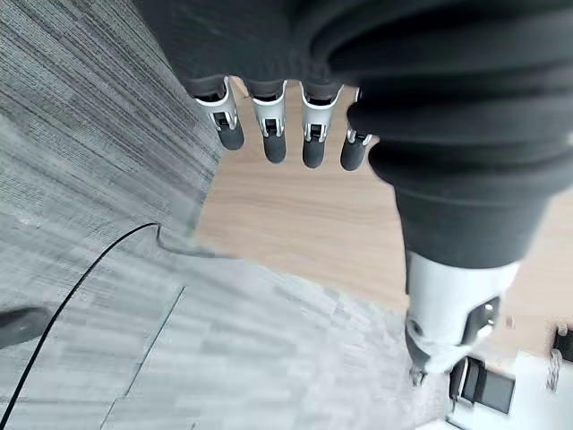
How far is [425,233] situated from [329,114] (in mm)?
92

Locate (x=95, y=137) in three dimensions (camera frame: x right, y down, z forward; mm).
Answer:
(-395, -186, 562)

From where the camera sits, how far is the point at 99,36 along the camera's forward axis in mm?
541

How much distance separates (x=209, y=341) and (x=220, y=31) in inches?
35.40

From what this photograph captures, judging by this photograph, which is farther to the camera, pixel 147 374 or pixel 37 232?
pixel 147 374

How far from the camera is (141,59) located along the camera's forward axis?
0.597 metres

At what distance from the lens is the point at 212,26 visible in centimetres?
6.1

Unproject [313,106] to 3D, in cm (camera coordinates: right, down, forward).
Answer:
(0.9, -5.7, 12.9)

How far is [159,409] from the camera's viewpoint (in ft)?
2.514

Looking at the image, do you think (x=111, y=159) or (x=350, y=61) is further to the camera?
(x=111, y=159)

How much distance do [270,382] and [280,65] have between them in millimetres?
1165

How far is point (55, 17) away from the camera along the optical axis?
1.607ft

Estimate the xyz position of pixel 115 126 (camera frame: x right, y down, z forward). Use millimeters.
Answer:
(-369, -215, 583)

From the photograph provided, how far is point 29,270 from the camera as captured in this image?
0.523 metres

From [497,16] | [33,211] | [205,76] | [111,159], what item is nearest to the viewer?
[497,16]

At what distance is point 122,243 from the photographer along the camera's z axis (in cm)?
62.7

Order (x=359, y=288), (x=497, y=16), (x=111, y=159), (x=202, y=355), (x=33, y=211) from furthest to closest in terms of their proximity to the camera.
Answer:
1. (x=202, y=355)
2. (x=111, y=159)
3. (x=33, y=211)
4. (x=359, y=288)
5. (x=497, y=16)

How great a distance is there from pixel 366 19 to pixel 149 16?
47 millimetres

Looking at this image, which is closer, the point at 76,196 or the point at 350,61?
the point at 350,61

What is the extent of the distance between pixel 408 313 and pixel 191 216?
713mm

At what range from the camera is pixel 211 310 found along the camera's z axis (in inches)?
32.69

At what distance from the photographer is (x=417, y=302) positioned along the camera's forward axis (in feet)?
0.269

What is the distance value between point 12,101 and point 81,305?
0.395 metres
